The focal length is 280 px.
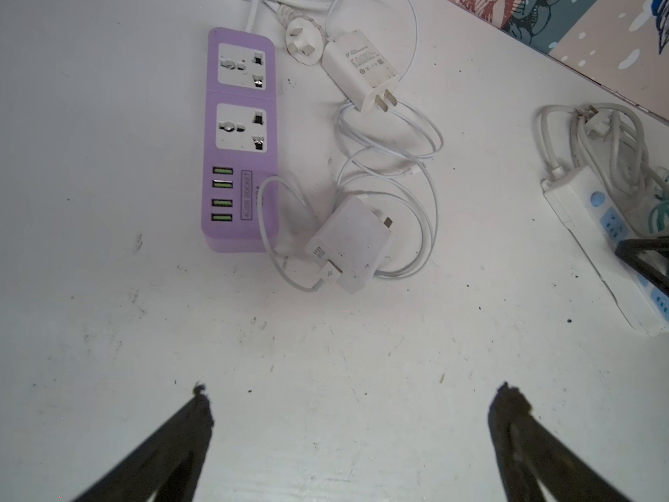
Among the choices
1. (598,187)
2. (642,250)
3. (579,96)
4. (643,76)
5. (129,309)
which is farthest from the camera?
(643,76)

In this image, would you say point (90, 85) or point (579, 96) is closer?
point (90, 85)

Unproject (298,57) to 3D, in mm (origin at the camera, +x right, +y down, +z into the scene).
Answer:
(-33, -167, 259)

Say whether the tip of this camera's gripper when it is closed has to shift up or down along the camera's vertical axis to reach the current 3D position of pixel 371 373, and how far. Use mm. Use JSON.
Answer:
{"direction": "down", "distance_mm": 40}

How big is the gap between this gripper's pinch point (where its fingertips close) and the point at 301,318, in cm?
12.4

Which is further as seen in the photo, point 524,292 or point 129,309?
point 524,292

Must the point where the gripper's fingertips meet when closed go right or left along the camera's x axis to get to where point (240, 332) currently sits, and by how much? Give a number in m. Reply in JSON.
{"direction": "left", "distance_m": 0.070}

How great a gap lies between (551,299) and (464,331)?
11.7 cm

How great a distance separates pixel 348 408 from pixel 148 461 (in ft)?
0.532

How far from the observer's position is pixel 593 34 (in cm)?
38.1

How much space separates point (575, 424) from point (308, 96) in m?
0.381

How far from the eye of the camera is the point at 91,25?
0.223 m

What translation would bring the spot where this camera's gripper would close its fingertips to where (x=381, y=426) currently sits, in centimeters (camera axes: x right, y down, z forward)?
(3.2, 7.5, 11.8)

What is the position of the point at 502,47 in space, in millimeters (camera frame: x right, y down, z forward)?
(223, -250, 354)

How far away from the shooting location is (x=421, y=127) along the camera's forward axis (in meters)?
0.287

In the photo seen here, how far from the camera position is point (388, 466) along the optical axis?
0.208 meters

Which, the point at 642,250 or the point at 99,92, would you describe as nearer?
the point at 99,92

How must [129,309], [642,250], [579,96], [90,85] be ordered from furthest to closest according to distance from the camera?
[579,96] → [642,250] → [90,85] → [129,309]

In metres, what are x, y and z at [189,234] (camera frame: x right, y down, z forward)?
(-0.104, -0.011, 0.208)

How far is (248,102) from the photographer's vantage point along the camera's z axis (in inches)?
8.20

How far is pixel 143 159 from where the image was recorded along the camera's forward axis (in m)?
0.211

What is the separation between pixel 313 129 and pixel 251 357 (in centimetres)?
18.4

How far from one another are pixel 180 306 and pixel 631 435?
433 millimetres

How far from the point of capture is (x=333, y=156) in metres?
0.252

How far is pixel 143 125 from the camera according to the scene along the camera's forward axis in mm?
216

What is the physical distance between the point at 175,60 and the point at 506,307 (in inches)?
14.07

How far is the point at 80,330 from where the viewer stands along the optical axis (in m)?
0.181
